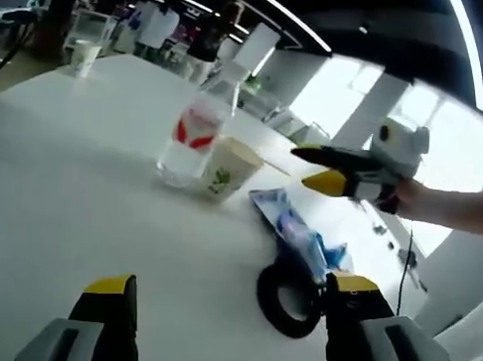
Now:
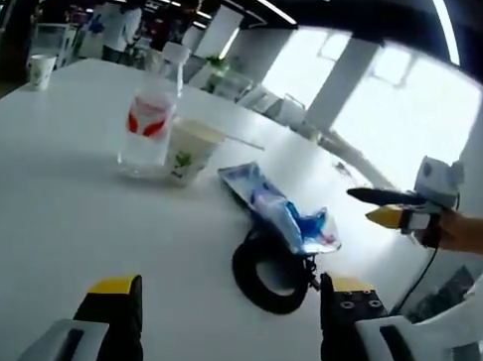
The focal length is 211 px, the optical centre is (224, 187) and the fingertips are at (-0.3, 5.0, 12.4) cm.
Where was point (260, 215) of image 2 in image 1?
[288, 243]
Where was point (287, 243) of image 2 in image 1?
[311, 273]
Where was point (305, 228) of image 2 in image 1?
[327, 260]
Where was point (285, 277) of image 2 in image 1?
[302, 303]
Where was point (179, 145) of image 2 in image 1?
[220, 162]
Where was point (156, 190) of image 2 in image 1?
[189, 202]
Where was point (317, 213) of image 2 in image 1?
[338, 247]
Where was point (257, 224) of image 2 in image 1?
[283, 250]
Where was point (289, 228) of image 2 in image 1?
[316, 259]
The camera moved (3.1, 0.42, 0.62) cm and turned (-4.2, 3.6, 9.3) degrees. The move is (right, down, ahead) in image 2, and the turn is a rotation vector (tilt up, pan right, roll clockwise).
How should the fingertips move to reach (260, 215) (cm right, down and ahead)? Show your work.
Match in image 1: (288, 243)
Lens distortion: too large to triangulate
Depth by eye ≈ 27.5 cm
Right of the camera ≈ 4.9 cm
Down from the camera ≈ 3.7 cm
Offset = (right, down, depth) − fingertips = (4.9, 3.7, 27.5) − (-0.3, 5.0, 12.4) = (5.2, -1.3, 15.1) cm
Is that point where the fingertips would close? no
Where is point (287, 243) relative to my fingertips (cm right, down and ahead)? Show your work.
Match in image 1: (311, 273)
Lens distortion: too large to triangulate
Depth by eye ≈ 22.7 cm
Right of the camera ≈ 7.2 cm
Down from the camera ≈ 6.4 cm
Offset = (right, down, depth) − fingertips = (7.2, 6.4, 22.7) − (-0.3, 5.0, 12.4) = (7.5, 1.4, 10.3) cm
Is that point where the fingertips would close? no
